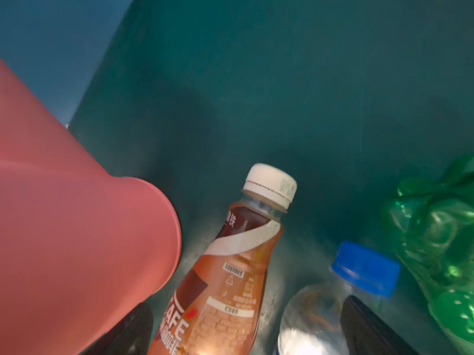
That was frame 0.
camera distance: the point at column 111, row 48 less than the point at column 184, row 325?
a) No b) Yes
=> a)
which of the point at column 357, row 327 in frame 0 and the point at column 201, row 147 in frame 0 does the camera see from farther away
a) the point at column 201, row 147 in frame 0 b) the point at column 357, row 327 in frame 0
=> a)
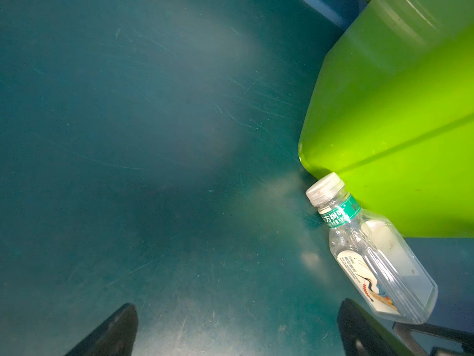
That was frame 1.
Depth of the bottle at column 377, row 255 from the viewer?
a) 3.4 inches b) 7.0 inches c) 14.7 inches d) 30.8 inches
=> b)
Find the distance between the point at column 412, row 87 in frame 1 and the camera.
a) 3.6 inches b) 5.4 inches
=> b)
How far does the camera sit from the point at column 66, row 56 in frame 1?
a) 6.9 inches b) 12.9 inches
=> a)
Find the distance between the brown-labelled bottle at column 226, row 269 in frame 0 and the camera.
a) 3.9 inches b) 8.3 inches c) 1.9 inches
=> a)
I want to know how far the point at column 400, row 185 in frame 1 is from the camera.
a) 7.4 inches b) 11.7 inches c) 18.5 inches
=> a)
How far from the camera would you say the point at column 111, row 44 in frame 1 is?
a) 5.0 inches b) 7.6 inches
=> b)
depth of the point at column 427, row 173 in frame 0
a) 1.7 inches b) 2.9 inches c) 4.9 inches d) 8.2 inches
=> c)
